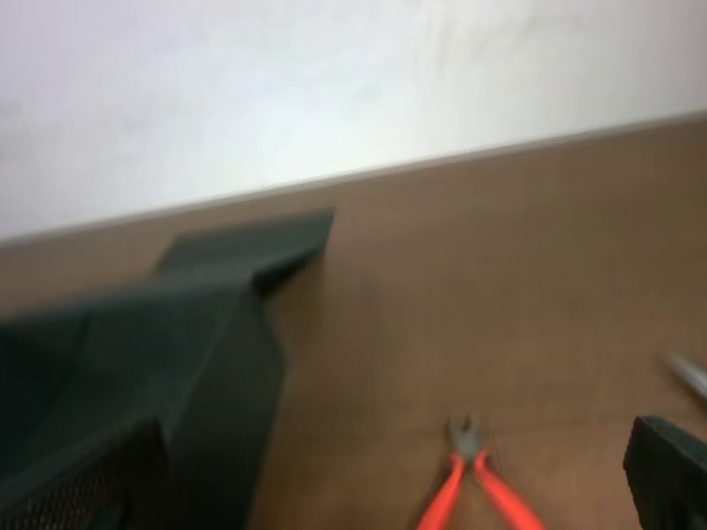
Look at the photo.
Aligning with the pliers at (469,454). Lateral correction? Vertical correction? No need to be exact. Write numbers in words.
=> four centimetres right / fourteen centimetres down
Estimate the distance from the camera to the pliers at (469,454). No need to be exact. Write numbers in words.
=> twenty-seven centimetres
